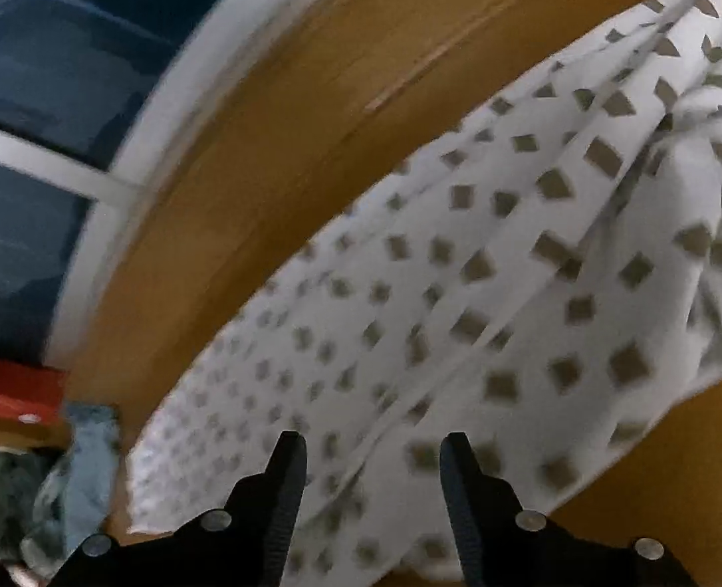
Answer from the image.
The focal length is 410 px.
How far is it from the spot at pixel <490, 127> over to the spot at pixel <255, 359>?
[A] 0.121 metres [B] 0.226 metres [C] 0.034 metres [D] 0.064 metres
[B]
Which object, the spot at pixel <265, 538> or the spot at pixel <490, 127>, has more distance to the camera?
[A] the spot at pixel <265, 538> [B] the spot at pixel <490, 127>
[B]
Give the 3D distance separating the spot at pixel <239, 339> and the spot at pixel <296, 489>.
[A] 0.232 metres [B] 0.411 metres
[A]
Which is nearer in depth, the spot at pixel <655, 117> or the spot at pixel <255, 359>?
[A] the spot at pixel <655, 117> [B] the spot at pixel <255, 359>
[A]
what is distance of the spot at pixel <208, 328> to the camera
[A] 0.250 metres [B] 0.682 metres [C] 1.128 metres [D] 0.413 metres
[D]
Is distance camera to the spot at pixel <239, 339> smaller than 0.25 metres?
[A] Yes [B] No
[B]
